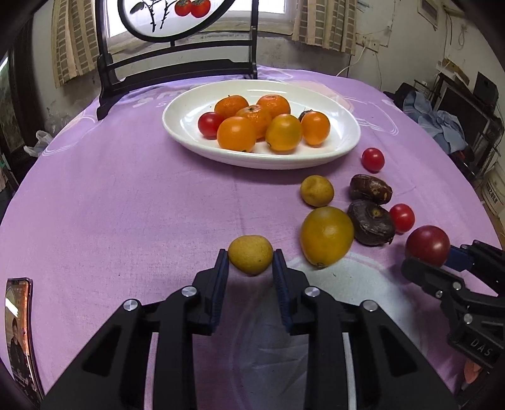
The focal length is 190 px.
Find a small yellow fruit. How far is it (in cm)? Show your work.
Pixel: (251, 252)
Endpoints: (235, 239), (267, 267)
Span in the image = √((267 − 235)² + (267 − 239)²) = 43 px
Actual span ≈ 2.6 cm
Depth = focal length × actual span ÷ span in the image = 190 × 2.6 ÷ 43 = 11.5 cm
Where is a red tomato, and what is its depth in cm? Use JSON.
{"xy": [372, 158], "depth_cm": 19.2}
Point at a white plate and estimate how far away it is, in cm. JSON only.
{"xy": [181, 114], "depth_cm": 23.2}
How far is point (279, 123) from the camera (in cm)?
17.3
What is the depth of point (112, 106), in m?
0.32
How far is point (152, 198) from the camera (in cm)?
16.1
